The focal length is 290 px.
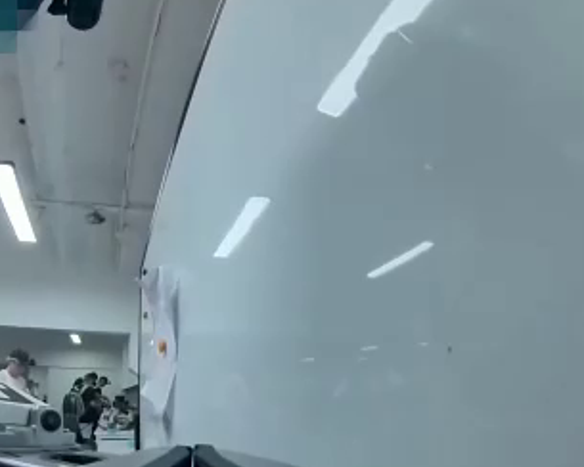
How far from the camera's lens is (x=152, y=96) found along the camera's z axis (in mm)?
2048

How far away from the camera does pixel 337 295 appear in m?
0.160

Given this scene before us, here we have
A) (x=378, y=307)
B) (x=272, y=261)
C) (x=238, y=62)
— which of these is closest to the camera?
(x=378, y=307)

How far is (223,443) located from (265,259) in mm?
190

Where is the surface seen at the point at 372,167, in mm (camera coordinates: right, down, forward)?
(41, -34, 155)

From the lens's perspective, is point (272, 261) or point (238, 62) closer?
point (272, 261)

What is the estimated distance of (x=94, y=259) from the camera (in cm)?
357.0

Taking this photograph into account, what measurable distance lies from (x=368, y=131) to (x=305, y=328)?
0.382 ft

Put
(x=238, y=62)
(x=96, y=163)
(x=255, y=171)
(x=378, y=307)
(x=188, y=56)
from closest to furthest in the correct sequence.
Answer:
(x=378, y=307) < (x=255, y=171) < (x=238, y=62) < (x=188, y=56) < (x=96, y=163)

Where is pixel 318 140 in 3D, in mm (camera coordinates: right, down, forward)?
(18, -59, 195)

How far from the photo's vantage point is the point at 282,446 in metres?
0.166

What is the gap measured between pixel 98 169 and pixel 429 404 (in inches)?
122.26

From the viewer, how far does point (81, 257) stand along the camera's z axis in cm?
344.2

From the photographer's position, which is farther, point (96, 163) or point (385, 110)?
point (96, 163)

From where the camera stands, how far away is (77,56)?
5.370 ft

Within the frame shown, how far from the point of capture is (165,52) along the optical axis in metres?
1.845

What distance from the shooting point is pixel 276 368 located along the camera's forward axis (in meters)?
0.192

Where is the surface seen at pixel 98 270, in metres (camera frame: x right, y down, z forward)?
(-2.807, 0.442, 3.615)

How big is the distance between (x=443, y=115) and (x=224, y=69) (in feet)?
1.096

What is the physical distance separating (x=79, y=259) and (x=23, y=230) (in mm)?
1421

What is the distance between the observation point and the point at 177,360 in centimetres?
40.2

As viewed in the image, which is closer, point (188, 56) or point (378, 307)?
point (378, 307)

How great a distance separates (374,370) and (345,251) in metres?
0.063
